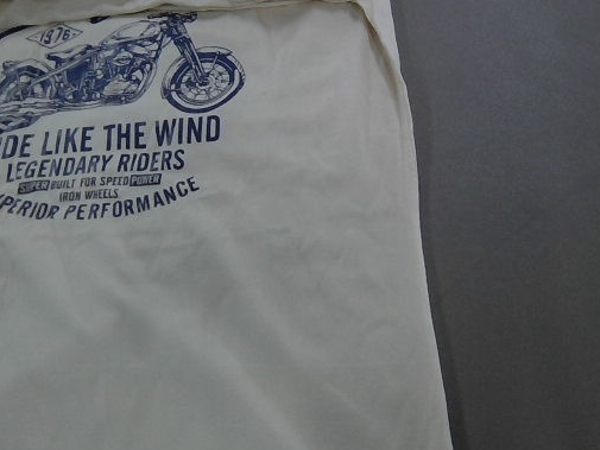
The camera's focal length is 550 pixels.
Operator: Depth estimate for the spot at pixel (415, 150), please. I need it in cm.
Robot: It's roughly 30.9cm from the lens.
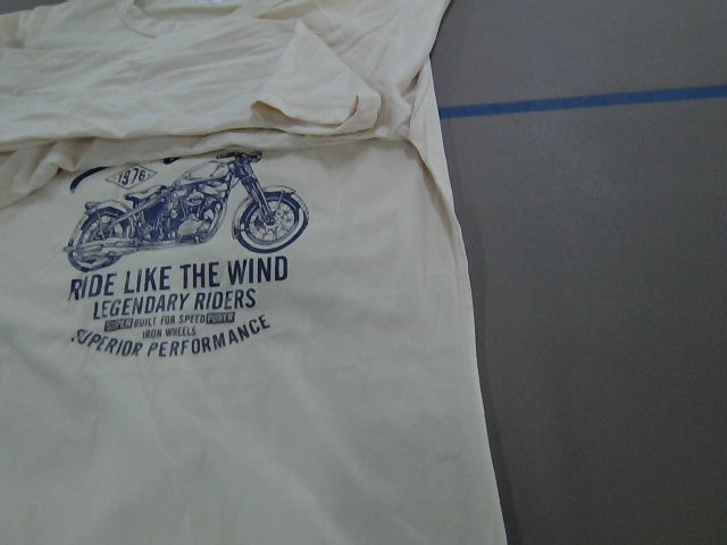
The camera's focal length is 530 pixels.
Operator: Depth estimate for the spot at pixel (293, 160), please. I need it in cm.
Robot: It's roughly 37.3cm from the lens.
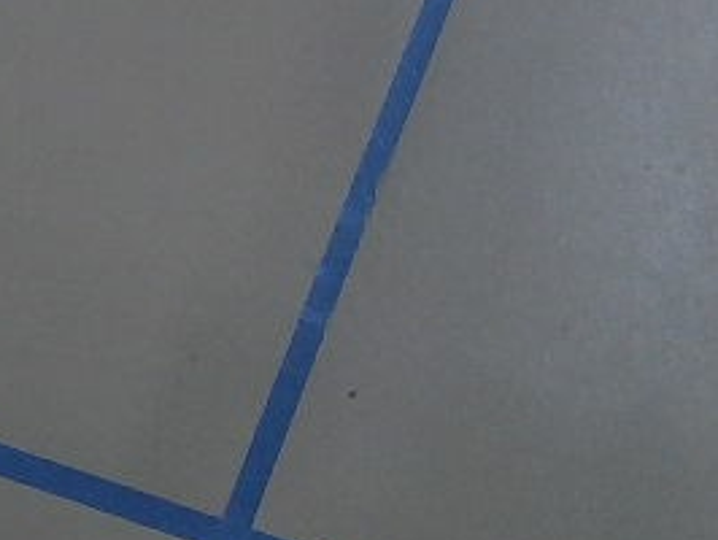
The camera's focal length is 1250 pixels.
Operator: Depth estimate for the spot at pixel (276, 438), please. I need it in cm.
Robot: It's roughly 40.2cm from the lens.
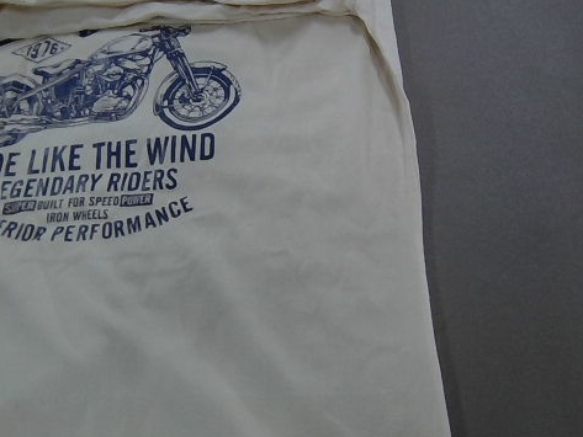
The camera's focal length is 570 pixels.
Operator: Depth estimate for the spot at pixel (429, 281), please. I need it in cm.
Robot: It's roughly 27.9cm from the lens.
